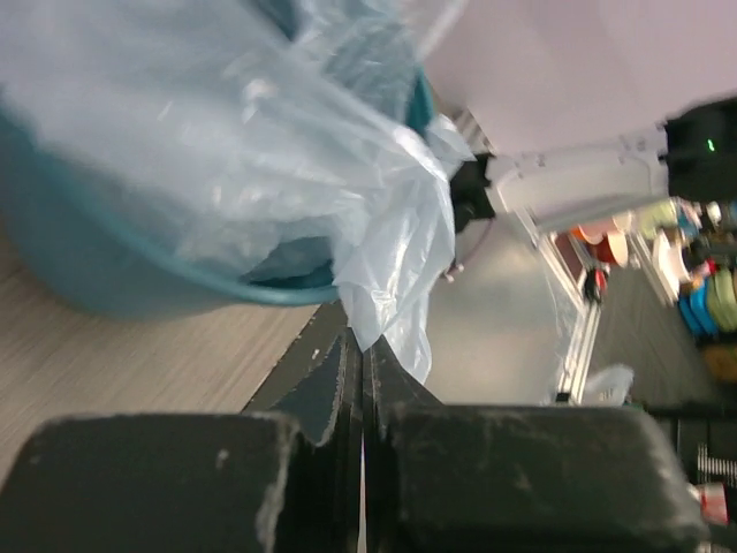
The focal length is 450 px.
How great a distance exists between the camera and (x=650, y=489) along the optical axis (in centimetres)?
3.1

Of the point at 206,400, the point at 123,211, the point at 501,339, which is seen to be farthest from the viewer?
the point at 501,339

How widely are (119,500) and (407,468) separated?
0.021 meters

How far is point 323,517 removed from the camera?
5.9 centimetres

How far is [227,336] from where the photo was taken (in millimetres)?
466

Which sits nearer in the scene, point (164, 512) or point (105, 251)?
point (164, 512)

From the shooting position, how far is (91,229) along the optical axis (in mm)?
176

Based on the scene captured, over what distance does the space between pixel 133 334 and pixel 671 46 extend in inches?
31.71

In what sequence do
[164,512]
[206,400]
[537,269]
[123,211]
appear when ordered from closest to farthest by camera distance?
[164,512], [123,211], [206,400], [537,269]

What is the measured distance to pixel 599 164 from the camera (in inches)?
19.65

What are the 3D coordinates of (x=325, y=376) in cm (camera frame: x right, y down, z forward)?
(-1.0, 2.1, 9.8)

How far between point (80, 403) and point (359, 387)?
37.2 centimetres

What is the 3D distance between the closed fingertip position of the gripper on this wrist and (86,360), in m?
0.334

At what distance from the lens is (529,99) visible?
806mm

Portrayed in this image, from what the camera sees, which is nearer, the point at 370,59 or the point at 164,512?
the point at 164,512

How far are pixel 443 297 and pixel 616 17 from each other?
48.6 centimetres

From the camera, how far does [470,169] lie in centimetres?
58.4

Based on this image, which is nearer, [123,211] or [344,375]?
[344,375]

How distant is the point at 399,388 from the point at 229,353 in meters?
0.406

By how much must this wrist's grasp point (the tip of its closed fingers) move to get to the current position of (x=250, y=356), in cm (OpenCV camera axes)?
(-12.3, 6.4, 32.9)

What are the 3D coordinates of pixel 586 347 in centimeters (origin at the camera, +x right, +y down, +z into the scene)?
(48.3, 15.2, 100.0)

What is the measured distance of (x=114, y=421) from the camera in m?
0.034

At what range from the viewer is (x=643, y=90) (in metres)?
0.717

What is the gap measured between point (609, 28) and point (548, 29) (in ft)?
0.287

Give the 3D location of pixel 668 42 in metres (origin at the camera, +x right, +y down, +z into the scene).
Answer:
(0.438, -0.347, 0.655)

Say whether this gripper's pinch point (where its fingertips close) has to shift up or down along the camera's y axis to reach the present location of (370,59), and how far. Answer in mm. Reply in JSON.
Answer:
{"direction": "up", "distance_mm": 160}

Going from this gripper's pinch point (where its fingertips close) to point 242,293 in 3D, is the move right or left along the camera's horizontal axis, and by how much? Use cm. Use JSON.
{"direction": "left", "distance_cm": 5.0}
